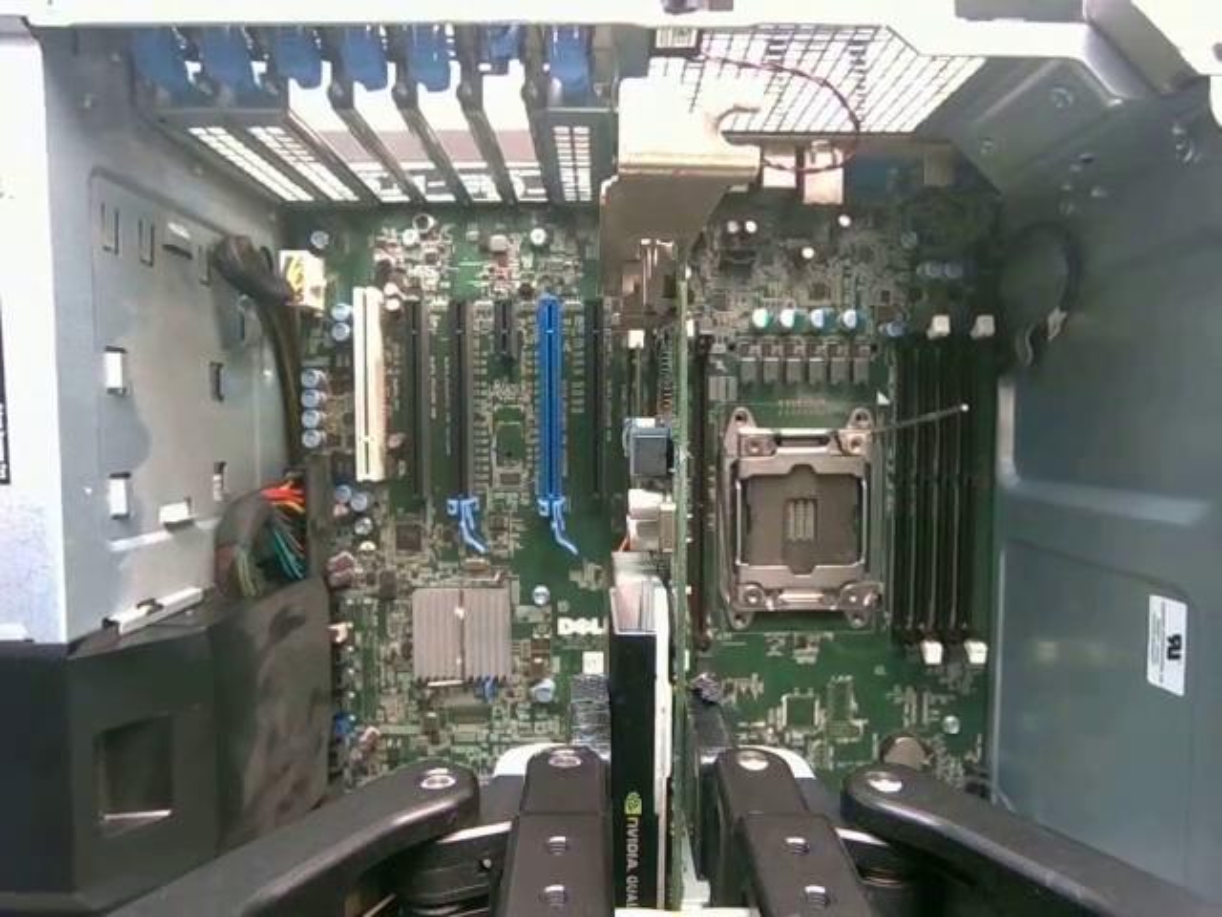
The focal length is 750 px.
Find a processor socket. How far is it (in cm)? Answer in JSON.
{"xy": [791, 486], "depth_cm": 34.7}
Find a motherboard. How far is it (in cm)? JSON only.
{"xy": [503, 430], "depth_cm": 34.8}
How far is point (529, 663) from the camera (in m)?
0.354
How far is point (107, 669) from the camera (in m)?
0.210
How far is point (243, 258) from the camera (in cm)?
28.4
